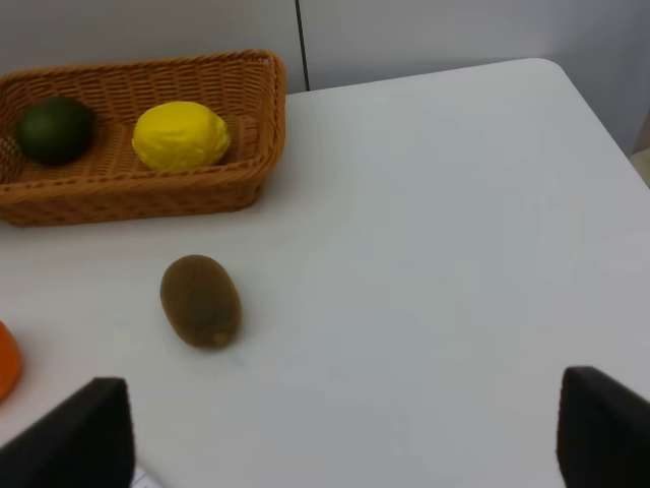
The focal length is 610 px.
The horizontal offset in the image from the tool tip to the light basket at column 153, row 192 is 5.6 inches to the left.
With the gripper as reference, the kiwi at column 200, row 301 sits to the left.
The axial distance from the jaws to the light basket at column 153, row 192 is 15.1 inches.
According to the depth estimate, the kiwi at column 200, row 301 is 17.0 inches from the camera.
